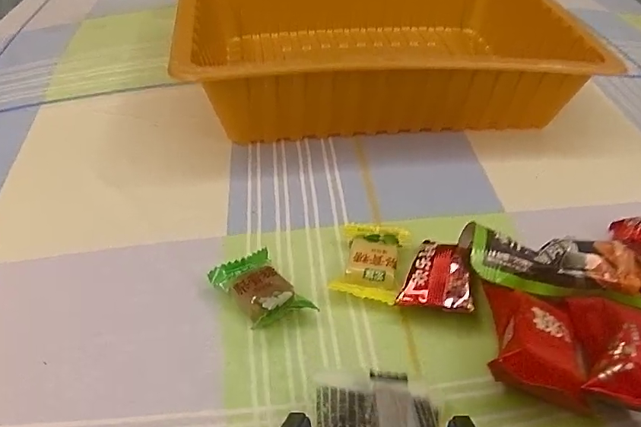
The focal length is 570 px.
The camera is 191mm above the tabletop.
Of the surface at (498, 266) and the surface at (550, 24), the surface at (498, 266) is lower.
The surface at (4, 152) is 0mm above the tabletop.
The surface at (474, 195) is 0mm above the tabletop.
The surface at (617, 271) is 28mm above the tabletop.
